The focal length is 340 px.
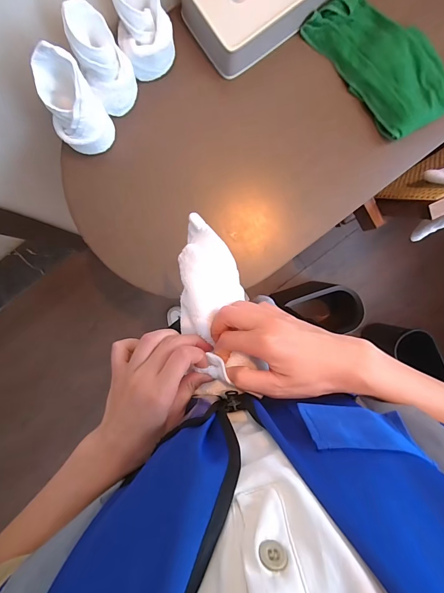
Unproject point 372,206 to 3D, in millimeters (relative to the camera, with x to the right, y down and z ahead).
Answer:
(326, -193, 737)

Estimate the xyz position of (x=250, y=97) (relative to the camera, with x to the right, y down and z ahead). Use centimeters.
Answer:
(4.9, -34.5, 59.5)

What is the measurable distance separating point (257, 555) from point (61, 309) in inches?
60.45

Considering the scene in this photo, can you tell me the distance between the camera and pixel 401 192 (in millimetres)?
706

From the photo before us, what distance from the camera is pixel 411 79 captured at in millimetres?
568

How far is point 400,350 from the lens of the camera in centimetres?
122.0

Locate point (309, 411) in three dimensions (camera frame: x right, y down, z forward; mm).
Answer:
(65, 85, 247)

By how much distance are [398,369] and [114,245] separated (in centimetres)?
48.8

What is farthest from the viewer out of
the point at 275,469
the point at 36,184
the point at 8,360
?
the point at 8,360

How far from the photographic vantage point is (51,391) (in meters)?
1.629

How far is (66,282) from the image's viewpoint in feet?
4.729

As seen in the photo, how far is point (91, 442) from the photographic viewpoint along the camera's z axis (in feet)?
0.958

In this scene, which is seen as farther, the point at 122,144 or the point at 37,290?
the point at 37,290

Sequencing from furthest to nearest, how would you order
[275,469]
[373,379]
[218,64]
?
[218,64]
[373,379]
[275,469]

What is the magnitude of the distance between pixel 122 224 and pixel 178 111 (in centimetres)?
22.0

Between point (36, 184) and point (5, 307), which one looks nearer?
point (36, 184)

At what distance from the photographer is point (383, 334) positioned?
1.289 meters

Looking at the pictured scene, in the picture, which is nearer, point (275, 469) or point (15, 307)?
point (275, 469)

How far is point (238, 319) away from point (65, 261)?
1.293 meters

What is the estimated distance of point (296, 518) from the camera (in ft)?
0.531

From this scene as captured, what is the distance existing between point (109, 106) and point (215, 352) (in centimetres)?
45.9

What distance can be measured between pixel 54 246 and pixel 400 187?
4.044 ft

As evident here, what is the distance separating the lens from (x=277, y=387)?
0.275 m
